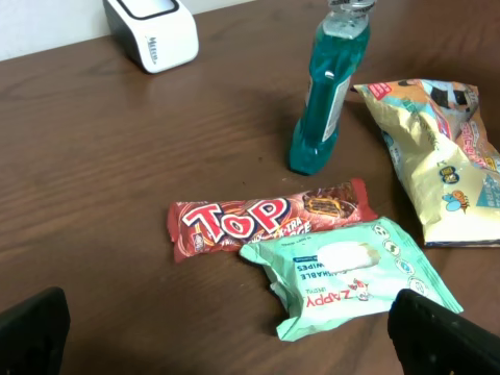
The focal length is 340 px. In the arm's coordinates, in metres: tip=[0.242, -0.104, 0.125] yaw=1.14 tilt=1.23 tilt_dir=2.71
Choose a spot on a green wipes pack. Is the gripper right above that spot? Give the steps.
Green wipes pack: at (341, 270)
Where the gripper would land: below the image
Offset right in the image ≈ 0.077 m
Offset up in the image ≈ 0.073 m
Image right, in the arm's axes = (cos(yaw), sin(yaw)) = (cos(1.14), sin(1.14)) = (0.418, 0.909)
Image up, in the arm's axes = (-sin(yaw), cos(yaw)) = (-0.909, 0.418)
Move = offset right × image right + offset up × image up = 0.077 × (0.418, 0.909) + 0.073 × (-0.909, 0.418) = (-0.034, 0.101) m
Goal = tip + move = (0.242, -0.104) + (-0.034, 0.101) = (0.208, -0.003) m
Length of the move = √((-0.034)² + 0.101²) = 0.107 m
Lined up (within 0.02 m)? 0.107 ≥ 0.02, so no
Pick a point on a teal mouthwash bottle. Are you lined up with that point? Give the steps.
Teal mouthwash bottle: at (343, 30)
Where the gripper would land: below the image
Offset right in the image ≈ 0.081 m
Offset up in the image ≈ 0.201 m
Image right, in the arm's axes = (cos(yaw), sin(yaw)) = (cos(1.14), sin(1.14)) = (0.418, 0.909)
Image up, in the arm's axes = (-sin(yaw), cos(yaw)) = (-0.909, 0.418)
Move = offset right × image right + offset up × image up = 0.081 × (0.418, 0.909) + 0.201 × (-0.909, 0.418) = (-0.149, 0.158) m
Goal = tip + move = (0.242, -0.104) + (-0.149, 0.158) = (0.093, 0.054) m
Length of the move = √((-0.149)² + 0.158²) = 0.217 m
Lined up (within 0.02 m)? 0.217 ≥ 0.02, so no
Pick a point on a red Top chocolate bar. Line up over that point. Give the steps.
Red Top chocolate bar: at (210, 227)
Where the gripper would land: below the image
Offset right in the image ≈ -0.010 m
Offset up in the image ≈ 0.117 m
Image right, in the arm's axes = (cos(yaw), sin(yaw)) = (cos(1.14), sin(1.14)) = (0.418, 0.909)
Image up, in the arm's axes = (-sin(yaw), cos(yaw)) = (-0.909, 0.418)
Move = offset right × image right + offset up × image up = -0.010 × (0.418, 0.909) + 0.117 × (-0.909, 0.418) = (-0.111, 0.040) m
Goal = tip + move = (0.242, -0.104) + (-0.111, 0.040) = (0.131, -0.064) m
Length of the move = √((-0.111)² + 0.040²) = 0.118 m
Lined up before moving (within 0.02 m)? 0.118 ≥ 0.02, so no
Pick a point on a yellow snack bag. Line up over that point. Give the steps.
Yellow snack bag: at (479, 206)
Where the gripper would land: below the image
Offset right in the image ≈ 0.187 m
Offset up in the image ≈ 0.120 m
Image right, in the arm's axes = (cos(yaw), sin(yaw)) = (cos(1.14), sin(1.14)) = (0.418, 0.909)
Image up, in the arm's axes = (-sin(yaw), cos(yaw)) = (-0.909, 0.418)
Move = offset right × image right + offset up × image up = 0.187 × (0.418, 0.909) + 0.120 × (-0.909, 0.418) = (-0.031, 0.220) m
Goal = tip + move = (0.242, -0.104) + (-0.031, 0.220) = (0.211, 0.116) m
Length of the move = √((-0.031)² + 0.220²) = 0.222 m
Lined up before moving (within 0.02 m)? 0.222 ≥ 0.02, so no
